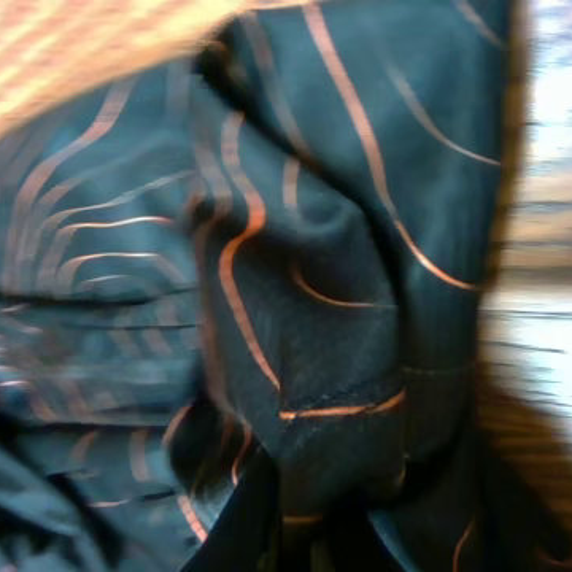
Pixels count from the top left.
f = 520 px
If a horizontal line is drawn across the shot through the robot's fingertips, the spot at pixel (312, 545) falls below it.
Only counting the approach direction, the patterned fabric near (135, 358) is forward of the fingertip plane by 0.069 m.
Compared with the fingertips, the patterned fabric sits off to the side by 0.051 m left.
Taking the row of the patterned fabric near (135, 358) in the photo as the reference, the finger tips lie below it.
